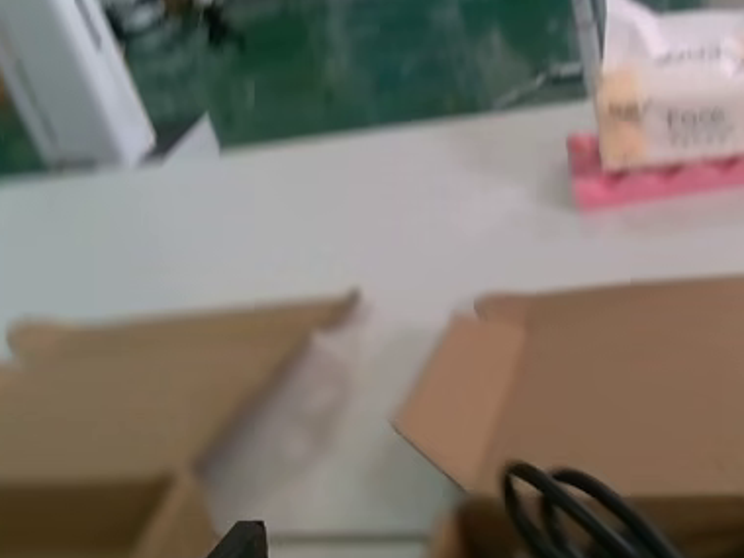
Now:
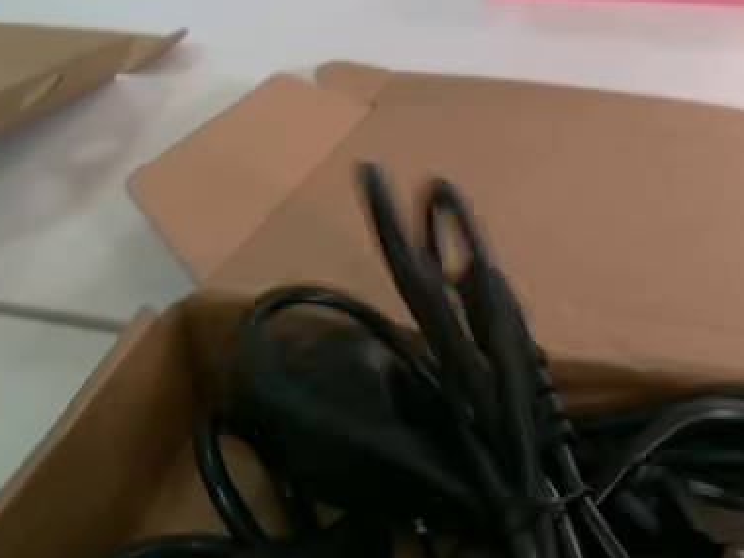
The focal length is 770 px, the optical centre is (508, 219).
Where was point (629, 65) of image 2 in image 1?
[719, 249]
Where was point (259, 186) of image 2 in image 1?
[477, 408]
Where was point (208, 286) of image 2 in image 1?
[474, 494]
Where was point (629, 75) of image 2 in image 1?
[722, 257]
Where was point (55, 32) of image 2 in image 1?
[251, 310]
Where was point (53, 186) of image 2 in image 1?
[297, 437]
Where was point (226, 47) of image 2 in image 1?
[389, 297]
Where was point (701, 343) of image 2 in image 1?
out of view
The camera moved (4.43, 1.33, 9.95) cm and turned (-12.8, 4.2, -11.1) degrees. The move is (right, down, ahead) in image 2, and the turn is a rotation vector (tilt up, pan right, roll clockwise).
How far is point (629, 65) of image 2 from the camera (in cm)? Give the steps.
In image 1: (719, 249)
Lens distortion: small
Without the rotation = (719, 249) rotated by (12.8, -4.2, 11.1) degrees = (668, 112)
Parallax in y = 112 − 65 = 47 px
Pixels from centre = 112 − 219 = -107 px
Depth = (focal length × move down − pixels from centre × move ahead) / parallax = (770 × 1.33 − (-107) × 9.95) / 47 = (1024.1 − (-1064.65)) / 47 = 2088.75 / 47 = 44.4 cm
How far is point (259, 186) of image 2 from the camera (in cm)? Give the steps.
In image 1: (477, 408)
Lens distortion: small
Without the rotation = (477, 408) rotated by (12.8, -4.2, 11.1) degrees = (403, 219)
Parallax in x = 403 − 259 = 144 px
Pixels from centre = 403 − 508 = -105 px
Depth = (focal length × move right − pixels from centre × move ahead) / parallax = (770 × 4.43 − (-105) × 9.95) / 144 = (3411.1 − (-1044.75)) / 144 = 4455.85 / 144 = 30.9 cm
